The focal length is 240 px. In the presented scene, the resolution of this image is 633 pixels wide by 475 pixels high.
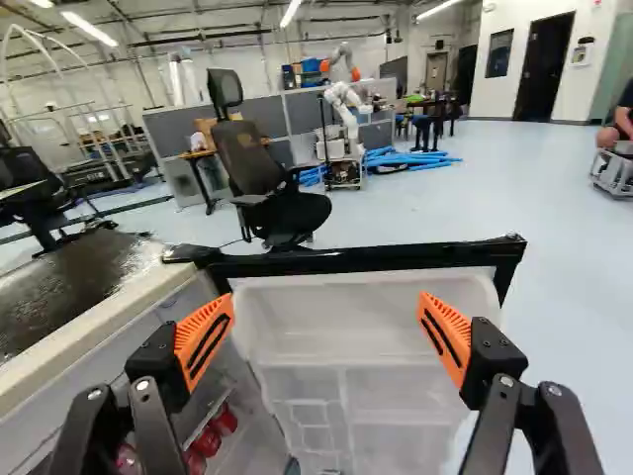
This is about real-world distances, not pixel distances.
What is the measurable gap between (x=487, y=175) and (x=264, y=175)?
2.746m

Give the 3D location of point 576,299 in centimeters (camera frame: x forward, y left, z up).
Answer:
(117.8, -128.6, -26.6)

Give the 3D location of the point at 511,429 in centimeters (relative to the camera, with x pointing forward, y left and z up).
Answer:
(8.6, -7.0, -6.9)

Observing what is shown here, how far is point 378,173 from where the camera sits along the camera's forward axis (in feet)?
11.443

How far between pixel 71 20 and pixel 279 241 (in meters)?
6.691

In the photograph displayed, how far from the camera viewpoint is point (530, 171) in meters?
2.778

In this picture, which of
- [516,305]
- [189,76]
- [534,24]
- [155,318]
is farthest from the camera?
[534,24]

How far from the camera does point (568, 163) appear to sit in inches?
112.40

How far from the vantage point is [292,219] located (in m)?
1.389

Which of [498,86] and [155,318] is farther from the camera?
[498,86]

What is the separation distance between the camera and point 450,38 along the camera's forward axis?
6455mm

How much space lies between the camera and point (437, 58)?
21.655ft

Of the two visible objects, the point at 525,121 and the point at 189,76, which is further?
the point at 525,121

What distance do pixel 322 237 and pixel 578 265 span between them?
1699 millimetres

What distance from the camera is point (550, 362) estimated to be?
0.937 m

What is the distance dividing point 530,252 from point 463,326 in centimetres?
189.8

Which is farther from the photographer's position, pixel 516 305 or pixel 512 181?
pixel 512 181

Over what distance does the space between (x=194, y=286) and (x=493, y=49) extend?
8394 mm

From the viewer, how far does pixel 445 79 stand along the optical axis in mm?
6840

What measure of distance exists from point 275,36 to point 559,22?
6208 mm

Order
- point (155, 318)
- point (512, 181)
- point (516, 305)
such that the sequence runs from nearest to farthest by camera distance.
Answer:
point (155, 318)
point (516, 305)
point (512, 181)

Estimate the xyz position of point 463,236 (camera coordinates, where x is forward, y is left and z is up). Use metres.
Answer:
(1.815, -1.064, 0.088)

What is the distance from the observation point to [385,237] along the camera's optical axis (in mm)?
1941
